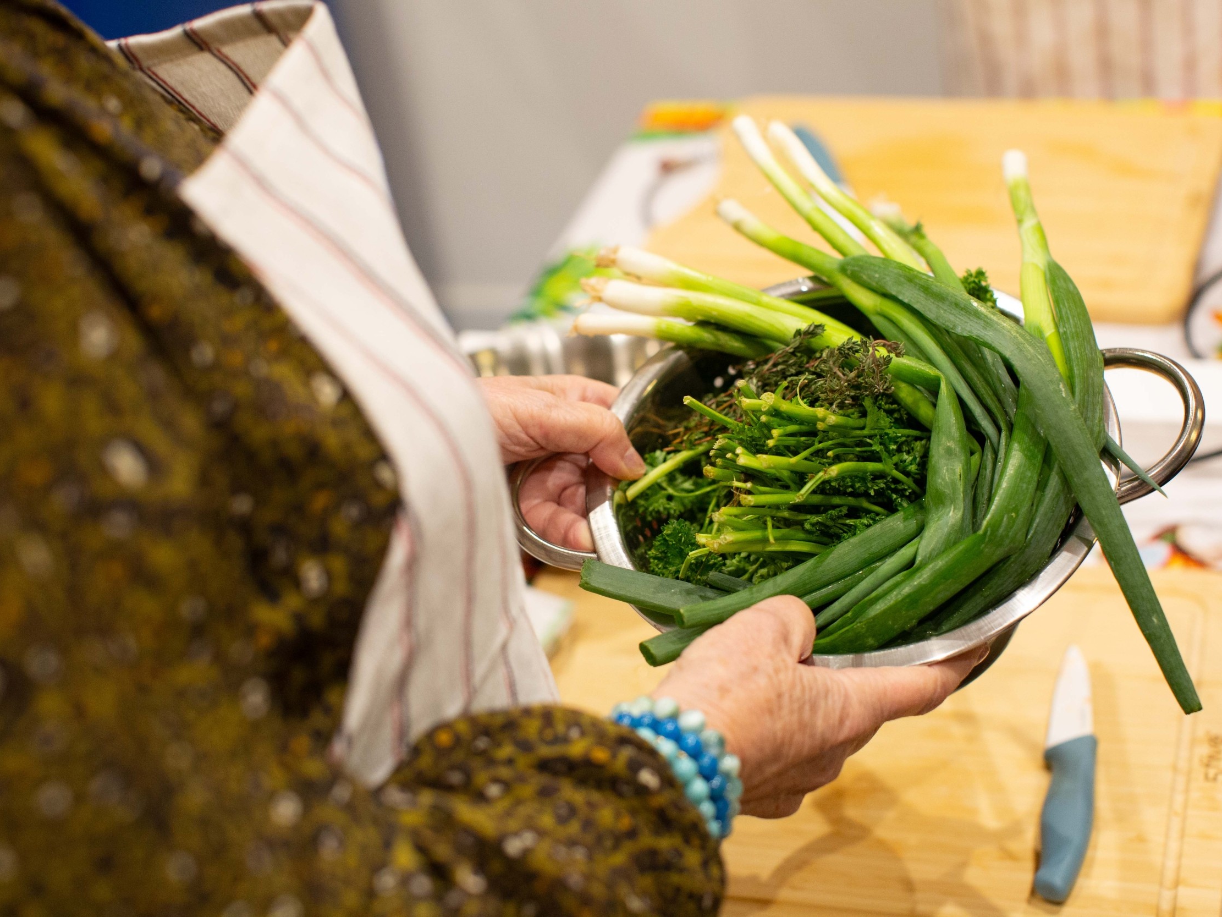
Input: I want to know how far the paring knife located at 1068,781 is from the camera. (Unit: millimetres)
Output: 832
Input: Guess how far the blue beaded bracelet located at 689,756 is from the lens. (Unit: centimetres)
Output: 62.4
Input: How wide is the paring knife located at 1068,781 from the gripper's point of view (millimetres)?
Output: 25
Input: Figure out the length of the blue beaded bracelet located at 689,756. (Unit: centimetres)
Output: 6.4
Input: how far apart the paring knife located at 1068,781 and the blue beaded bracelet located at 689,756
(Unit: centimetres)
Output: 30.8
